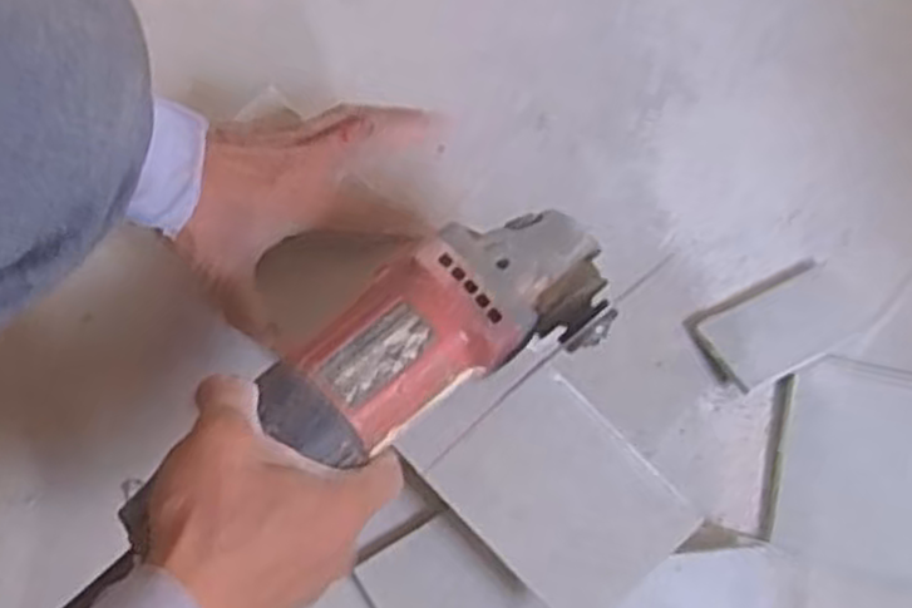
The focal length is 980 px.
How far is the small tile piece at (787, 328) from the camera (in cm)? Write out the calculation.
Edge pixels: (706, 362), (852, 289)
Physical size ≈ 9.9 cm
Apparent size = √((852 − 706)² + (362 − 289)²) = 163 px
Distance from the camera = focal length × physical size ÷ apparent size = 980 × 9.9 ÷ 163 = 59.5 cm
